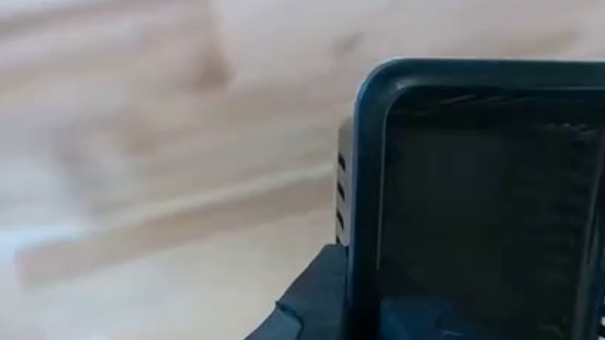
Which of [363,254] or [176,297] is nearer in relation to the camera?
[363,254]

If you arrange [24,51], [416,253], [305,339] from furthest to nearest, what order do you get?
[24,51], [416,253], [305,339]

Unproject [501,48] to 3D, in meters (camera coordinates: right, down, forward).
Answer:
(0.087, -0.053, 0.209)

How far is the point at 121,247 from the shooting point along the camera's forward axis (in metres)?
0.20

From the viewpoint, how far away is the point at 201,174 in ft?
0.65

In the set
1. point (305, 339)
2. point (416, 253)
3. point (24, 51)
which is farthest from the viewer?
point (24, 51)

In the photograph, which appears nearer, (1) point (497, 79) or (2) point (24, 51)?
(1) point (497, 79)

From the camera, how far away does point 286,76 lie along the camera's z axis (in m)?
0.20

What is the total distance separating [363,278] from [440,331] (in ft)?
0.06

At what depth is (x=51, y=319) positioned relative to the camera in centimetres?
19.7

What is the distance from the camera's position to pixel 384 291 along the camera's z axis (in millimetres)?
80

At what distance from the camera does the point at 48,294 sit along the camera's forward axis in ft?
0.64

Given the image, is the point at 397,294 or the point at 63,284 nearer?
the point at 397,294

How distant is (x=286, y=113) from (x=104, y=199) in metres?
0.08

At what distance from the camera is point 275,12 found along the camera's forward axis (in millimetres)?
195

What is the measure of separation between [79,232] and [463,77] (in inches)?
6.58

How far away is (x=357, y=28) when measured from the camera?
20.0 centimetres

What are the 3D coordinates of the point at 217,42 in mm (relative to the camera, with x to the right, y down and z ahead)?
(-33, -50, 193)

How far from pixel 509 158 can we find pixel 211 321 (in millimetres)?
136

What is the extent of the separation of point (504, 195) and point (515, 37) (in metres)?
0.09

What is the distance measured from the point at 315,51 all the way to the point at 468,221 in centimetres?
9.2

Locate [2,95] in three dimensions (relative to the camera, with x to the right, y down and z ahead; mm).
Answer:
(-114, -28, 185)

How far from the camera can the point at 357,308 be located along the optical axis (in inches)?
3.27
